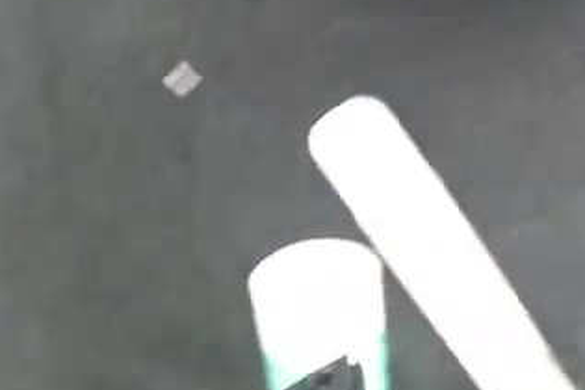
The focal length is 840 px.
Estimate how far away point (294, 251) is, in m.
0.15
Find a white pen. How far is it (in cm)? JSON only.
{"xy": [468, 286], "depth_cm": 15.3}
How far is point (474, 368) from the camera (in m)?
0.16
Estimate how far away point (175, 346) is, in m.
0.16
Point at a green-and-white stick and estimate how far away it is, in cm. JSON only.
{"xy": [322, 314], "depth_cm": 15.4}
